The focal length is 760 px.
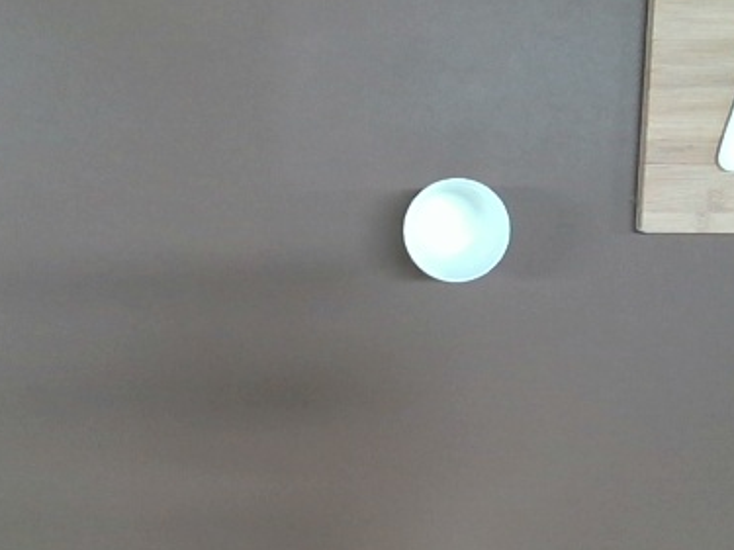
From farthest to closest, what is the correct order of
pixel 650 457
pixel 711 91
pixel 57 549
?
pixel 57 549 → pixel 650 457 → pixel 711 91

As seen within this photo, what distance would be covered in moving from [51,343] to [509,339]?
0.407m

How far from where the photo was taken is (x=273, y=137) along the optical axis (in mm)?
635

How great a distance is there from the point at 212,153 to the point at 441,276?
226 millimetres

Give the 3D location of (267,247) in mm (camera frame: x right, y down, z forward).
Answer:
(-86, -23, 649)

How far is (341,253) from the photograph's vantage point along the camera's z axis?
2.121ft

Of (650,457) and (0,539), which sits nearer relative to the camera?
(650,457)

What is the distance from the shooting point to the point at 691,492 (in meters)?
0.661

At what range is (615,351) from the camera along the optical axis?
64.6cm

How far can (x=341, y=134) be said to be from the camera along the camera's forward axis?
2.071 ft

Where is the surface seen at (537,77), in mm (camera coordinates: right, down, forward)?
(136, -158, 616)

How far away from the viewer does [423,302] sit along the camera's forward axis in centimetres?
64.9

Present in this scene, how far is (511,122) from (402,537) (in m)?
0.378

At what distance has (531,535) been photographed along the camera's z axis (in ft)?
2.218

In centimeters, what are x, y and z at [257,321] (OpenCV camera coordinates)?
(-9.6, 4.1, 66.0)

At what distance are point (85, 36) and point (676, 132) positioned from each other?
1.589 ft

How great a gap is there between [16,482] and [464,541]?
0.423 m

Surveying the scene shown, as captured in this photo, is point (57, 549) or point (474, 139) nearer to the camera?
point (474, 139)

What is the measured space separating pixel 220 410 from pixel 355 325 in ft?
0.477

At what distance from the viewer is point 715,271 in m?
0.630

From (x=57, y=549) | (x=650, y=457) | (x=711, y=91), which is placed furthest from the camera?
(x=57, y=549)

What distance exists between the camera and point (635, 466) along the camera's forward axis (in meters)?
0.661

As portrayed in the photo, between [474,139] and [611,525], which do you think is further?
[611,525]
